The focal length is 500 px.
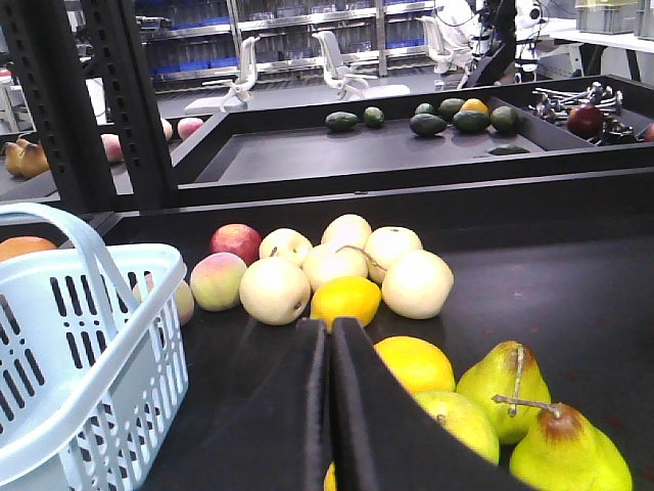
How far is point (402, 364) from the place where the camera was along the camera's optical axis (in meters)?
0.45

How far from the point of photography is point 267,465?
0.06m

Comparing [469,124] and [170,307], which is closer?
[170,307]

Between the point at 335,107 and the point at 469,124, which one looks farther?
the point at 335,107

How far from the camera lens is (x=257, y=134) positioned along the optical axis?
158.1 centimetres

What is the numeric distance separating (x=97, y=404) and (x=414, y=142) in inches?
44.18

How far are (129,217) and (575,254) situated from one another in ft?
2.26

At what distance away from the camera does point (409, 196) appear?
0.81 meters

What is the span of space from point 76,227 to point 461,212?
61.7 cm

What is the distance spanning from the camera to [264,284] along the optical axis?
0.60 m

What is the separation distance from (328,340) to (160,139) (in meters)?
0.84

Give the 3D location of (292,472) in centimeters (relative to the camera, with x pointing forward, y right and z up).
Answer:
(6.1, -0.4, -2.9)

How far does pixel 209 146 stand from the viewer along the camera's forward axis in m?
1.36

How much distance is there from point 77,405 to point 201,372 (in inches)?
10.45

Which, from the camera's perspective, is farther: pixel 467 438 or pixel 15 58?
pixel 15 58

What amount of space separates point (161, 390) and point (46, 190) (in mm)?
983

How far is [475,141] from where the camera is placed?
127.9 cm

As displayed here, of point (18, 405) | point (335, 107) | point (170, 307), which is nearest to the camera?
point (170, 307)

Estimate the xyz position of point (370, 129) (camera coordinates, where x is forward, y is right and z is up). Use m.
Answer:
(1.509, 0.138, 0.302)

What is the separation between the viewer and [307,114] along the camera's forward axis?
1596 millimetres

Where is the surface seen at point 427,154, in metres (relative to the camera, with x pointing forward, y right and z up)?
(1.216, 0.249, 0.182)

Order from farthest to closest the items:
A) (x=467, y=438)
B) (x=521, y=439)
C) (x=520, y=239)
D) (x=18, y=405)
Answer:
(x=520, y=239) → (x=18, y=405) → (x=521, y=439) → (x=467, y=438)

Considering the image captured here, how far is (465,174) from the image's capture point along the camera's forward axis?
902 millimetres
